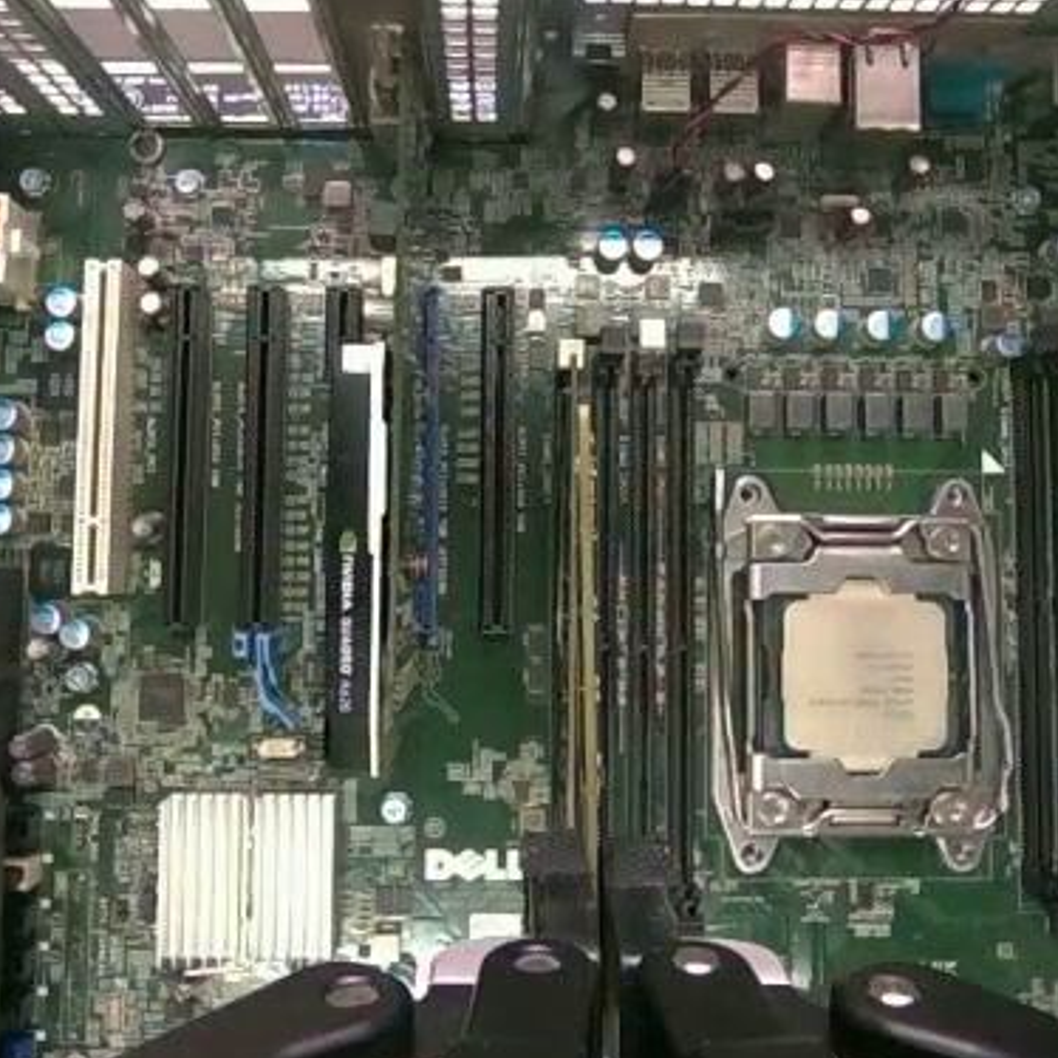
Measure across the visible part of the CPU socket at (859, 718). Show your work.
Physical size ≈ 8.2 cm
Edge pixels: (857, 520), (861, 836)
Size in the image = sqrt((861 - 857)^2 + (836 - 520)^2) = 316 px
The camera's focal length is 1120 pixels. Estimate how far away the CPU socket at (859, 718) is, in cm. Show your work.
Distance = focal length * physical size / size in the image = 1120 * 8.2 / 316 = 29.1 cm
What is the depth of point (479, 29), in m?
0.239
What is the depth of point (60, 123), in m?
0.294
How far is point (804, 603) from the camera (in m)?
0.290
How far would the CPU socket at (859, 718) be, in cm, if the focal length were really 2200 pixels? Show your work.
Distance = focal length * physical size / size in the image = 2200 * 8.2 / 316 = 57.1 cm
